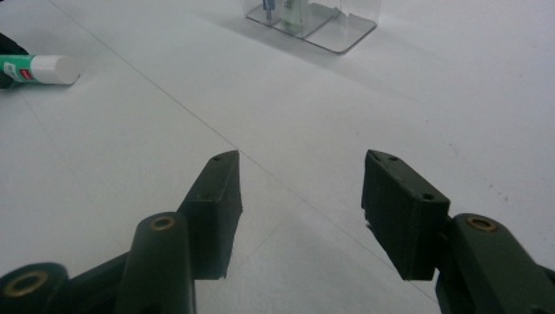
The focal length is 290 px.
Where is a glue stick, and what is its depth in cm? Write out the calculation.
Pixel: (39, 69)
Opposite edges: (39, 55), (39, 83)
Span in pixels = 83 − 55 = 28 px
Actual span ≈ 2.5 cm
Depth = focal length × actual span / span in pixels = 290 × 2.5 / 28 = 25.9 cm
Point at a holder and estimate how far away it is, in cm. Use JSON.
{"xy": [314, 20], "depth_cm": 23.7}
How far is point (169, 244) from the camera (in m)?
0.060
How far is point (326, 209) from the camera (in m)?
0.162
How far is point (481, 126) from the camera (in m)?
0.182
